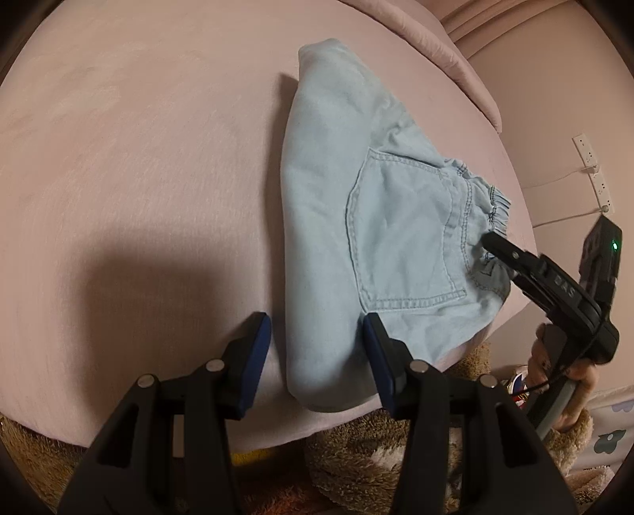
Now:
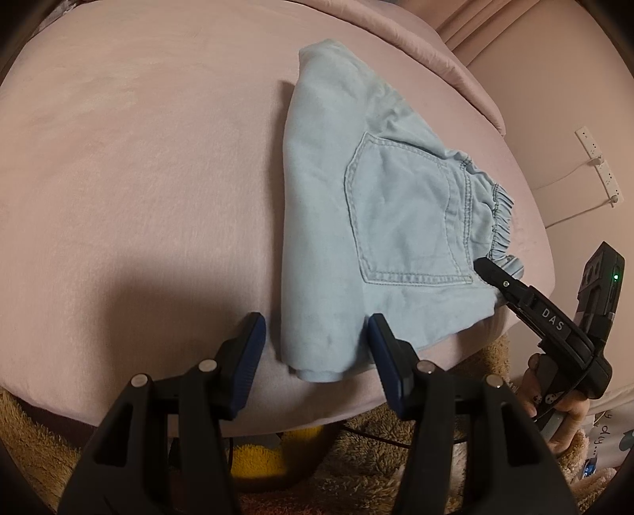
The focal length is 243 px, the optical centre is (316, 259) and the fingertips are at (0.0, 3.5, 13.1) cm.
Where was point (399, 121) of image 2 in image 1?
[401, 133]
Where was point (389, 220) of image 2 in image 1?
[391, 243]
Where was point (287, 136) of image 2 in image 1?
[285, 160]
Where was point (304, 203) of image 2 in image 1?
[304, 242]
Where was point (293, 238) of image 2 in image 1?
[294, 282]
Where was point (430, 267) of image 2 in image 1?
[427, 289]
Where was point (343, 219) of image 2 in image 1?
[343, 254]
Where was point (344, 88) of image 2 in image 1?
[349, 102]
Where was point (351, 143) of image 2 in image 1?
[354, 167]
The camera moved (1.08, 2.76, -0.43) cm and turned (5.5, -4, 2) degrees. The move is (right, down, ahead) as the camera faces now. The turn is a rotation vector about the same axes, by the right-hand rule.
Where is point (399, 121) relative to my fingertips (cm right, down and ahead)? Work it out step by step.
In image 1: (401, 133)
Lens distortion: too large to triangulate
Estimated depth ≈ 15.7 cm
Right of the camera ≈ 6.4 cm
Down from the camera ≈ -10.6 cm
Offset = (right, down, depth) - fingertips = (6.4, -10.6, 15.7) - (0.0, 3.5, 13.1) = (6.4, -14.1, 2.6) cm
Is that point where the fingertips would close? no
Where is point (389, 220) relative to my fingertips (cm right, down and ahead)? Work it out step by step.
In image 1: (391, 243)
Lens distortion: small
Without the rotation = (391, 243) rotated by (-5.5, 4, -2) degrees = (410, 263)
Parallax in y = 263 - 220 = 43 px
Pixels from centre = 263 - 259 = 4 px
Depth = (focal length × move down - pixels from centre × move ahead) / parallax = (243 × 2.76 - 4 × (-0.43)) / 43 = (670.68 - (-1.72)) / 43 = 672.4 / 43 = 15.6 cm
Right of the camera ≈ 4.9 cm
Down from the camera ≈ -2.6 cm
Offset = (right, down, depth) - fingertips = (4.9, -2.6, 15.6) - (0.0, 3.5, 13.1) = (4.9, -6.1, 2.5) cm
Is that point where the fingertips would close? no
